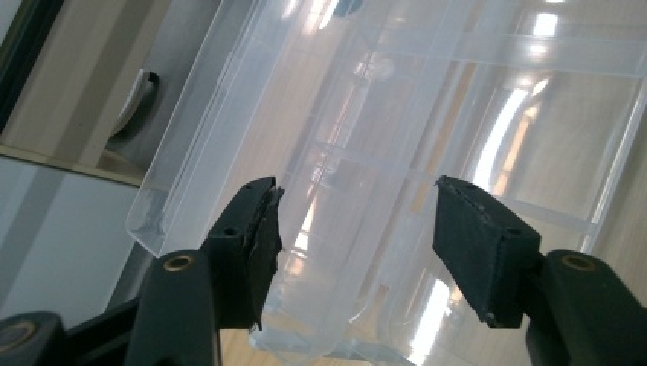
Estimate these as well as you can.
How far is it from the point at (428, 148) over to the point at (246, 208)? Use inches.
10.8 in.
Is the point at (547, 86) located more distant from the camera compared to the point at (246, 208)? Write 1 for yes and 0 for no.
1
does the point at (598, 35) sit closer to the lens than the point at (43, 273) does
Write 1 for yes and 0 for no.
1
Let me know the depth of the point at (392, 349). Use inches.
11.7 in.
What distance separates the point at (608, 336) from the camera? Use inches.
2.0 in.
